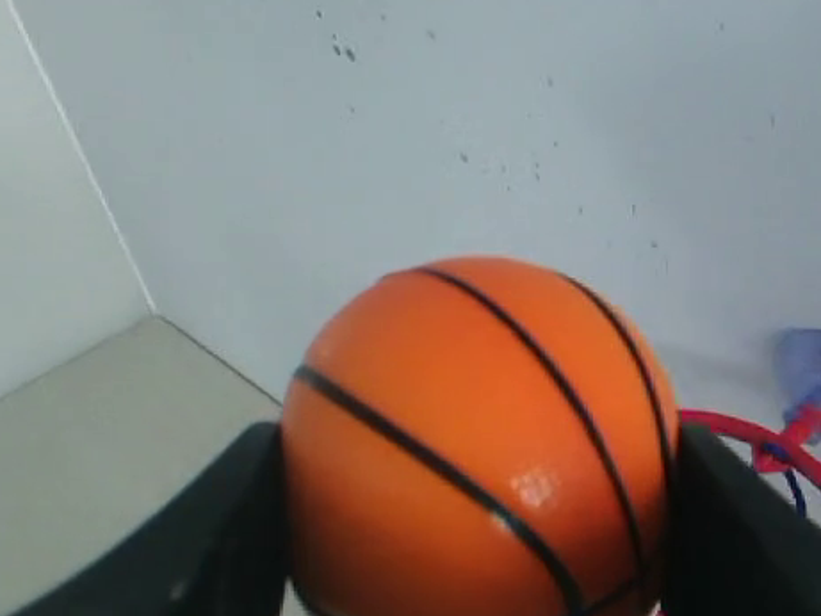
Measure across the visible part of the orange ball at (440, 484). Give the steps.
Real size ≈ 4.6 cm
Endpoints: (289, 496), (669, 466)
Apparent size = √((669 − 289)² + (496 − 466)²) = 381 px
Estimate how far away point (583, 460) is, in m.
0.098
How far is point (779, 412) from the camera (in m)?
0.282
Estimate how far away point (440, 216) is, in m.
0.380
